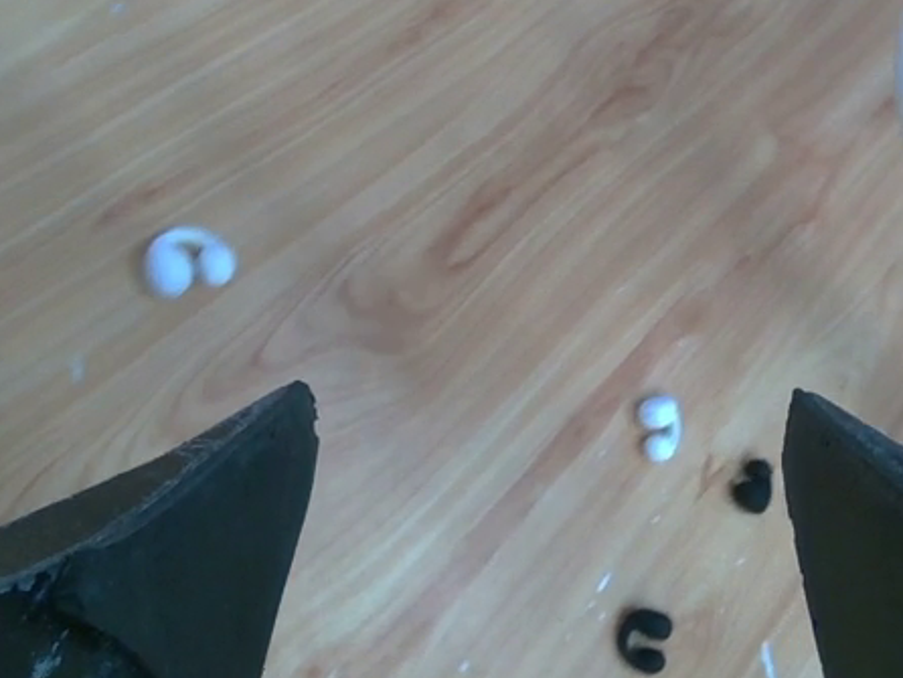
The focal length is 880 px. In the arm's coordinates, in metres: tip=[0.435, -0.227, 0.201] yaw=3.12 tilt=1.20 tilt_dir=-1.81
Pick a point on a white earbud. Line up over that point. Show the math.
White earbud: at (183, 253)
Spot straight below the gripper: (280, 463)
Gap right in the image ≈ -0.041 m
Gap up in the image ≈ 0.066 m
Image right, in the arm's axes = (cos(yaw), sin(yaw)) = (cos(3.12), sin(3.12)) = (-1.000, 0.022)
Image up, in the arm's axes = (-sin(yaw), cos(yaw)) = (-0.022, -1.000)
Move = gap right × image right + gap up × image up = -0.041 × (-1.000, 0.022) + 0.066 × (-0.022, -1.000) = (0.040, -0.067) m
New position = tip + move = (0.435, -0.227) + (0.040, -0.067) = (0.475, -0.294) m
Distance to move = √(0.040² + (-0.067)²) = 0.078 m
Already lined up (within 0.02 m)? 0.078 ≥ 0.02, so no
